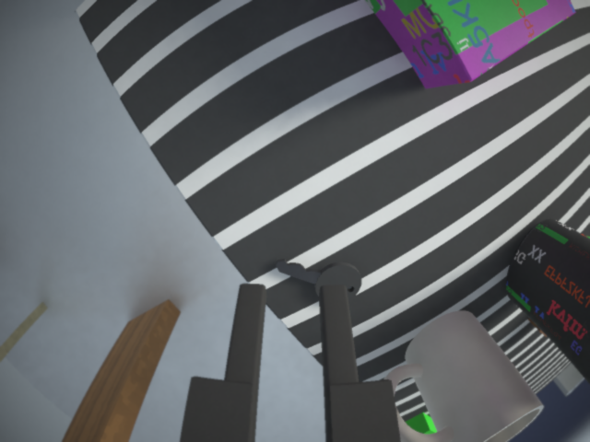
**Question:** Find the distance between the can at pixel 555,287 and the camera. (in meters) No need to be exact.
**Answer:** Approximately 0.10 m.

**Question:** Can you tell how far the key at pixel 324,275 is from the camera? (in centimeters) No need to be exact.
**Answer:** Approximately 14 cm.

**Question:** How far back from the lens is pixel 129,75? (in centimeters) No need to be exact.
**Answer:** Approximately 10 cm.

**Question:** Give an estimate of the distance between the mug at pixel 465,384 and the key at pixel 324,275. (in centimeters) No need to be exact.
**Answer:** Approximately 11 cm.

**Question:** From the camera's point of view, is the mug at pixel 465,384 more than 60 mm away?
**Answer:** Yes.

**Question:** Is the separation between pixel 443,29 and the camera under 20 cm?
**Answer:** Yes.

